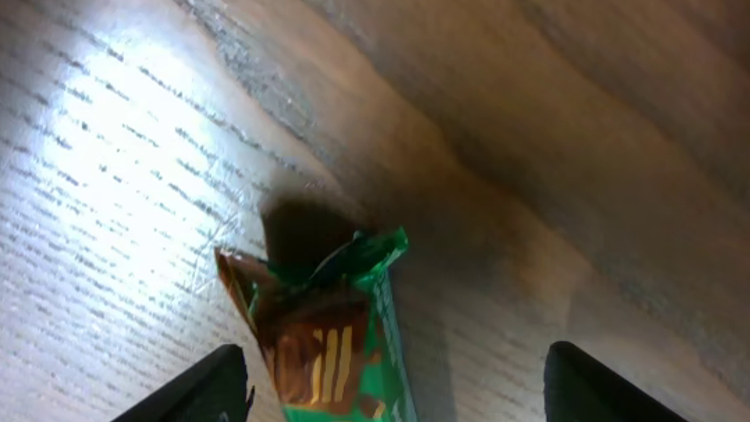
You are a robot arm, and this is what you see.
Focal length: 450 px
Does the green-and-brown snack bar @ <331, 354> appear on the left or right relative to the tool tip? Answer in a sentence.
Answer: In this image, the green-and-brown snack bar @ <331, 354> sits on the gripper's left.
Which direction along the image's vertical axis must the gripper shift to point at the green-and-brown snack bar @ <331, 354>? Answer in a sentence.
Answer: The gripper, to aim squarely at the green-and-brown snack bar @ <331, 354>, must move in the image up.
